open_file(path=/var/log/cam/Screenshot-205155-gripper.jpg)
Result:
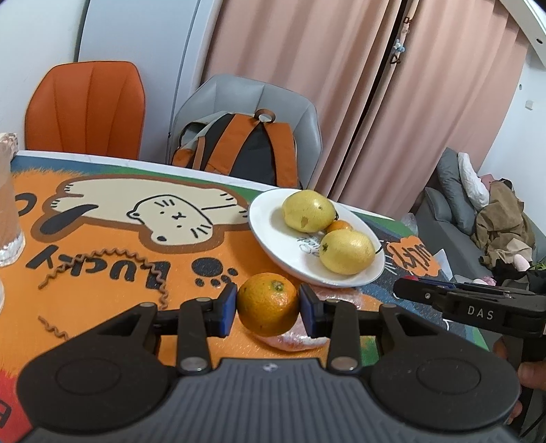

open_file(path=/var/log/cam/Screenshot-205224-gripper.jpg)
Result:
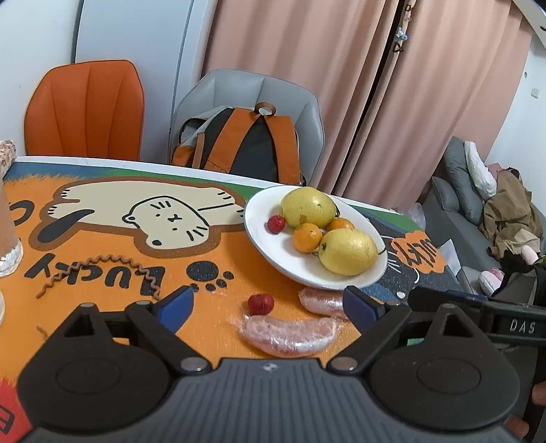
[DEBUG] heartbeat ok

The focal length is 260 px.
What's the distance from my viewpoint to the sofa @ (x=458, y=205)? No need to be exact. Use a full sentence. The camera sees the sofa @ (x=458, y=205) at a depth of 1650 mm.
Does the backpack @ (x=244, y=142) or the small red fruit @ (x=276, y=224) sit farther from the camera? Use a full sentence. Between the backpack @ (x=244, y=142) and the small red fruit @ (x=276, y=224), the more distant from the lens is the backpack.
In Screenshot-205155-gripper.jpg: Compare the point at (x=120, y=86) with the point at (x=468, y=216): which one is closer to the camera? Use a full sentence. Comparing the point at (x=120, y=86) and the point at (x=468, y=216), the smaller distance from the camera belongs to the point at (x=120, y=86).
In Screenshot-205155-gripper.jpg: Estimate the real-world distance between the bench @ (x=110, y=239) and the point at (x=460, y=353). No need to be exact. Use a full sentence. A string stretched from the bench @ (x=110, y=239) to the point at (x=460, y=353) would measure 334 mm.
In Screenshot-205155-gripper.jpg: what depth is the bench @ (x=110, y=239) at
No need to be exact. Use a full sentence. The estimated depth of the bench @ (x=110, y=239) from the camera is 268 mm.
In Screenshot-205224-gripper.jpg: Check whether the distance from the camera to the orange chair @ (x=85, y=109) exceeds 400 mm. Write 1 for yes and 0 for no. 1
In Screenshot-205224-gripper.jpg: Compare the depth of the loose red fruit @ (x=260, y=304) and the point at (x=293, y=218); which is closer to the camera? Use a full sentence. The loose red fruit @ (x=260, y=304) and the point at (x=293, y=218) differ in depth, and the closer of them is the loose red fruit @ (x=260, y=304).
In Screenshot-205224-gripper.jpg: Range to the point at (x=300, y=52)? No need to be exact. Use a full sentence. The estimated depth of the point at (x=300, y=52) from the camera is 1195 mm.
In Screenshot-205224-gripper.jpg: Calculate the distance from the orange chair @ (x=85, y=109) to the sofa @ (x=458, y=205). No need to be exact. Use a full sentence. As the crow flies, the orange chair @ (x=85, y=109) to the sofa @ (x=458, y=205) is 2384 mm.
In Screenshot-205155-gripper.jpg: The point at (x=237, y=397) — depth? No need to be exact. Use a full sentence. The estimated depth of the point at (x=237, y=397) from the camera is 47 mm.
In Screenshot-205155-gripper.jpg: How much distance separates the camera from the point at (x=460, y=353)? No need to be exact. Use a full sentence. The point at (x=460, y=353) has a depth from the camera of 52 mm.
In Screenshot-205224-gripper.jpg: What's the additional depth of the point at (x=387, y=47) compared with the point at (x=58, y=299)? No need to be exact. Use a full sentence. With the point at (x=58, y=299) set to zero depth, the point at (x=387, y=47) sits at 994 mm.
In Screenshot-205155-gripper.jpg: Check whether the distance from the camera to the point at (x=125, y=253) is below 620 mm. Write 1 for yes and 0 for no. 1
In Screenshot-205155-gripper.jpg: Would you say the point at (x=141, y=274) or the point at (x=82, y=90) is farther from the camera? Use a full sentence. Between the point at (x=141, y=274) and the point at (x=82, y=90), the greater distance from the camera belongs to the point at (x=82, y=90).
